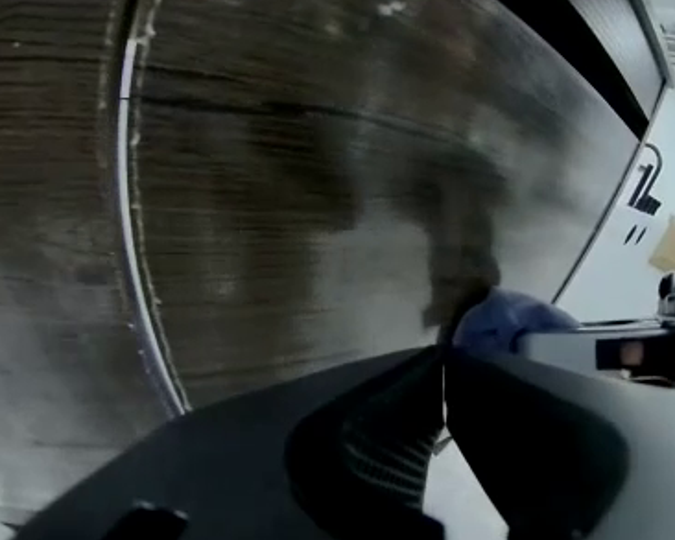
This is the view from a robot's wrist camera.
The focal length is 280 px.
**Find the depth of the cabinet doors near (338, 133).**
9.2 cm

**the depth at the spot at pixel (222, 188)?**
9.4 cm

**Does the spot at pixel (238, 384) lie beyond 9 cm of the camera?**
yes

**Of the spot at pixel (565, 185) and the spot at pixel (605, 211), which one is farther from the camera?**
the spot at pixel (605, 211)

**How much farther from the camera is the spot at pixel (581, 214) than the spot at pixel (327, 198)?**
7.7 cm

**Can you tell how far the spot at pixel (378, 144) is from the camera?**
9.9 cm

**Measure the straight-line distance from the spot at pixel (327, 198) to the cabinet doors near (338, 133).**
2.5 cm

